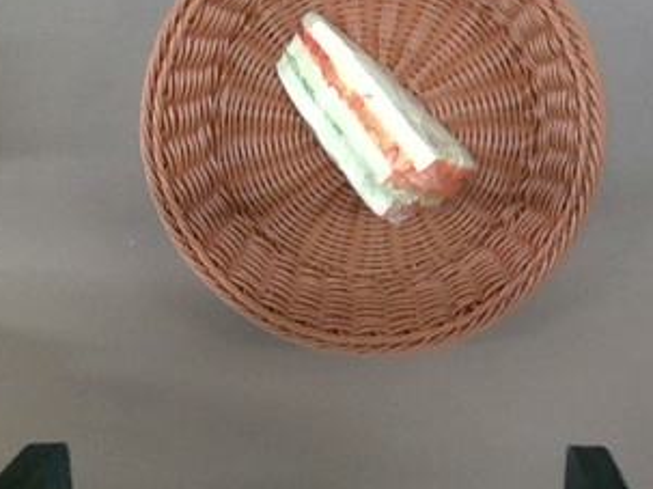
<question>which is deeper point x=360, y=93 or point x=130, y=177</question>
<answer>Point x=130, y=177</answer>
<question>camera to point x=354, y=91 distance pls</question>
<answer>Roughly 48.8cm</answer>
<question>Determine the distance from point x=529, y=371 to point x=354, y=91.</question>
<answer>Roughly 26.0cm</answer>
<question>Point x=360, y=93 is how far from point x=498, y=487?</question>
<answer>Roughly 33.4cm</answer>
<question>Depth reading at point x=287, y=418?</question>
<answer>Roughly 64.2cm</answer>
<question>Point x=529, y=371 is how far from the camera?</question>
<answer>Roughly 61.5cm</answer>
<question>Can you measure point x=132, y=285 to point x=287, y=418?</question>
<answer>Roughly 15.2cm</answer>
<question>depth of point x=132, y=285</question>
<answer>Roughly 62.6cm</answer>
